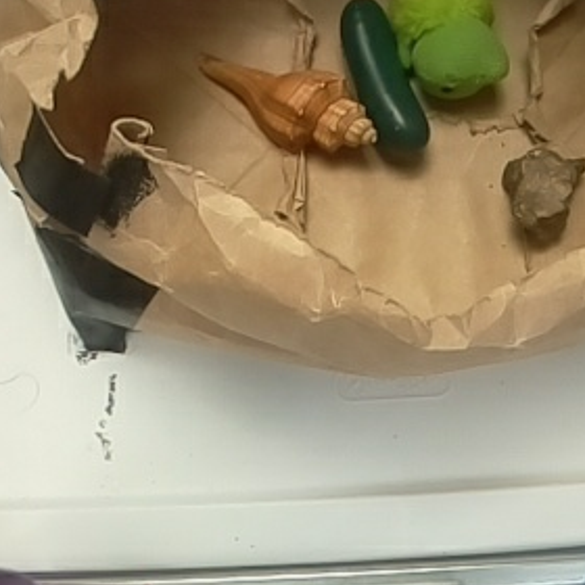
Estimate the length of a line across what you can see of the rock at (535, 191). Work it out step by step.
Physical size ≈ 3.4 cm
Edges: (520, 231), (552, 149)
Size in pixels = √((552 − 520)² + (231 − 149)²) = 88 px
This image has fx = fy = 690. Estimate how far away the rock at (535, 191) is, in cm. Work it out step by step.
Distance from the camera = focal length × physical size / size in pixels = 690 × 3.4 / 88 = 26.7 cm
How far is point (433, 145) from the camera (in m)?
0.301
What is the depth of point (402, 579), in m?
0.281
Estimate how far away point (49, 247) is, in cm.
19.7
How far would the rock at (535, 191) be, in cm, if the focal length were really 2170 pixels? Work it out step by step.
Distance from the camera = focal length × physical size / size in pixels = 2170 × 3.4 / 88 = 83.8 cm
